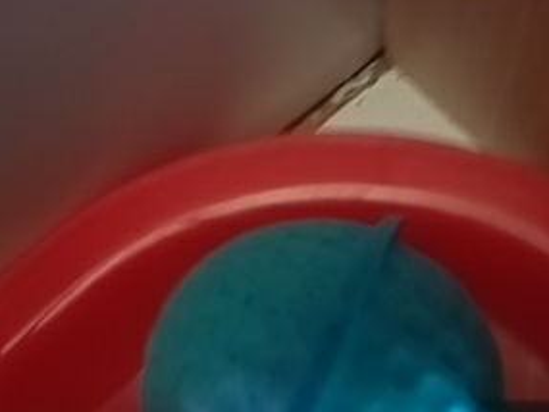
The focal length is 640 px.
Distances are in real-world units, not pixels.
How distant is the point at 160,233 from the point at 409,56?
5.1 centimetres

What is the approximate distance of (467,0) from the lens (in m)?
0.080

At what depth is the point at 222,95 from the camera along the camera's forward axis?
89 millimetres

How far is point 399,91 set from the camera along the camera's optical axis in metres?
0.110

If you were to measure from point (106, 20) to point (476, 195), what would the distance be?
49 millimetres

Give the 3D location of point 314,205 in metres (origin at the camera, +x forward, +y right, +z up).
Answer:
(0.084, 0.005, 0.000)

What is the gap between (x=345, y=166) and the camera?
84 millimetres

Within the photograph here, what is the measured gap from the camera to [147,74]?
7.8 centimetres

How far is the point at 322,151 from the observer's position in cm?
8.5

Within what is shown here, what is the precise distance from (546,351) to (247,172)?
0.158 ft

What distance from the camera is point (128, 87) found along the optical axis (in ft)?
0.253

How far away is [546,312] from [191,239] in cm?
4.8

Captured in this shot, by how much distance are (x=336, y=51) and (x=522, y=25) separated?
0.032 metres

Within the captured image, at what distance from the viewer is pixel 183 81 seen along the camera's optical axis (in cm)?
8.3

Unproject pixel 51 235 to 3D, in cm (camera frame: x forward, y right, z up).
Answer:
(8.8, -3.1, -0.4)

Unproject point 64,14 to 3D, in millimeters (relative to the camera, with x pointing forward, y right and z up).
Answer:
(64, -21, 19)

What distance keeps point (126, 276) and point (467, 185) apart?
1.85 inches

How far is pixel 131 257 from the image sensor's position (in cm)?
8.6
